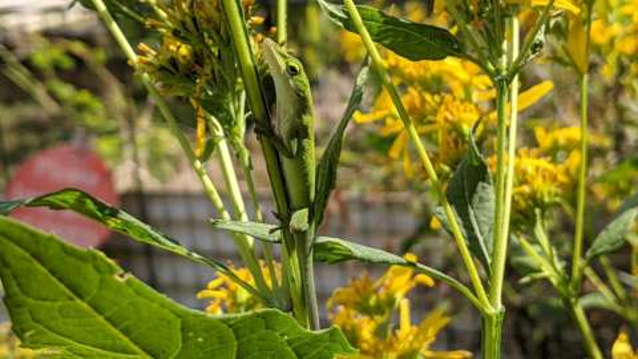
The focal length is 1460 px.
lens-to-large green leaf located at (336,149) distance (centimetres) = 60.0
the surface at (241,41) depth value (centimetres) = 56.7
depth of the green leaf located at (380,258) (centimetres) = 62.0
